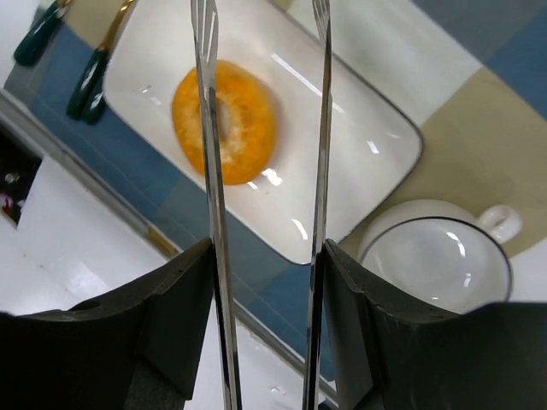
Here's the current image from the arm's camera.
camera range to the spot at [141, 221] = 361 millimeters
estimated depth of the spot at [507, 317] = 33 millimeters
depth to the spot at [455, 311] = 272 millimeters
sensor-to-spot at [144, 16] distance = 272 millimeters
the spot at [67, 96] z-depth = 338 millimeters
